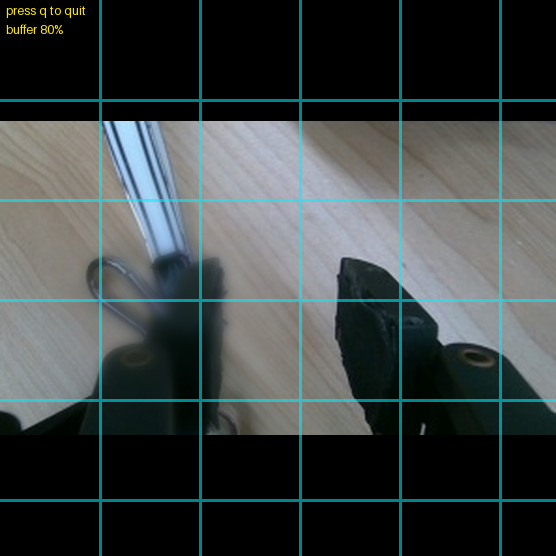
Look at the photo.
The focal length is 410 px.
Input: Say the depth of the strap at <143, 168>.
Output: 0.138 meters
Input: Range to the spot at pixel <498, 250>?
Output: 0.152 meters
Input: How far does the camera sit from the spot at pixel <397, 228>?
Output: 0.153 meters
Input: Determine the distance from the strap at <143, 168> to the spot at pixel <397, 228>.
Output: 0.094 meters
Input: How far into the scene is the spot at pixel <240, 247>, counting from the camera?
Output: 0.152 meters
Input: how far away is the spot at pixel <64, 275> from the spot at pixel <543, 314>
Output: 0.175 meters
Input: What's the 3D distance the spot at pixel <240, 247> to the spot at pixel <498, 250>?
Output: 0.093 meters
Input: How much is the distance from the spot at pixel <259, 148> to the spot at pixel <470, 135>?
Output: 0.079 meters
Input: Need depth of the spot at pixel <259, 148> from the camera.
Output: 0.156 meters
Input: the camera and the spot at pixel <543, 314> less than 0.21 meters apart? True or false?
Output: true
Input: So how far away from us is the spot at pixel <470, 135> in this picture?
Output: 0.156 meters
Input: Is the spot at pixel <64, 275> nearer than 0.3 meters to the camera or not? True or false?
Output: true
